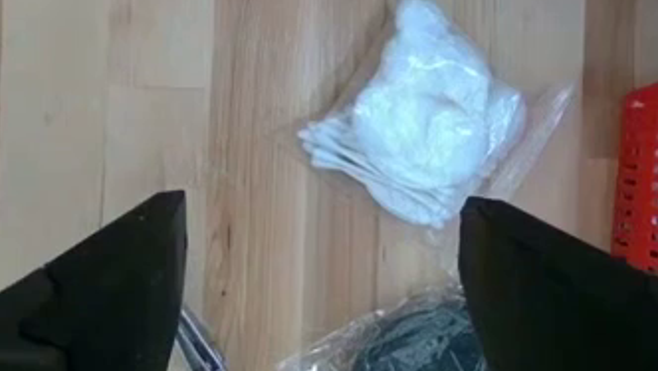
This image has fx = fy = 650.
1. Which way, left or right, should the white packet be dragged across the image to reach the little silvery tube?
left
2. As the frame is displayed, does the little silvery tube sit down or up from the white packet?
down
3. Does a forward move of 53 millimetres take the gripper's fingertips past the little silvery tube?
nope
